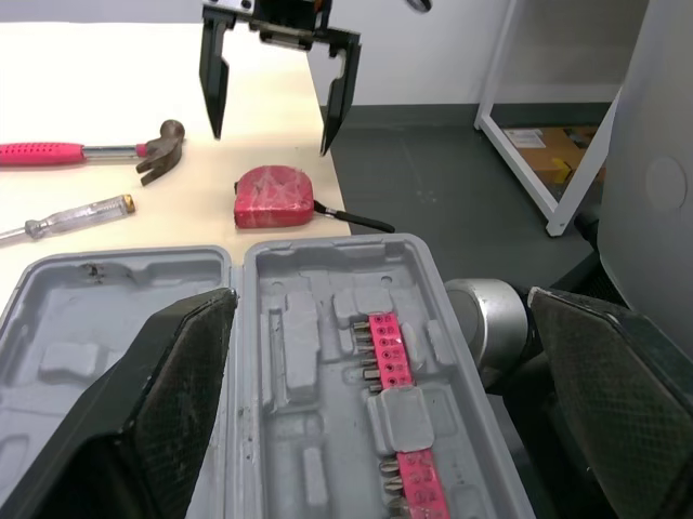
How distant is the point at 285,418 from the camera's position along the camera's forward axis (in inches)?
8.34

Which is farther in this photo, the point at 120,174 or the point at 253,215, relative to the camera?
the point at 120,174

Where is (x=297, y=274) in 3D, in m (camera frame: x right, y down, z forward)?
(-0.033, 0.008, 0.276)

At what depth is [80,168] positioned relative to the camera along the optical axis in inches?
13.96

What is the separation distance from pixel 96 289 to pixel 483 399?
23.6 centimetres

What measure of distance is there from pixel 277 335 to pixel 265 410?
0.136 feet

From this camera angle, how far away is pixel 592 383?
0.077m

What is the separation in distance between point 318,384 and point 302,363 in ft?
0.046

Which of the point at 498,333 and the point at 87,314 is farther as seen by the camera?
the point at 498,333

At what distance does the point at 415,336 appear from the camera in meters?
0.241

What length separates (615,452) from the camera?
7.1cm

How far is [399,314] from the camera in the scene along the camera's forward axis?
25.7 centimetres

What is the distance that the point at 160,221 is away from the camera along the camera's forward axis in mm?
317

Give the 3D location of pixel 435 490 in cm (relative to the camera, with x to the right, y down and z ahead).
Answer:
(3.9, 10.1, 18.9)

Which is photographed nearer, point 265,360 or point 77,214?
point 265,360

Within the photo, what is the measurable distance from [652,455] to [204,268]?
0.819 feet

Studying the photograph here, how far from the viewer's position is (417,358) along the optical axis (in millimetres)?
232

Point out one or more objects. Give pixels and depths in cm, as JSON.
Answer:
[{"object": "pink bit strip", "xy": [395, 373], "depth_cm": 22.4}]
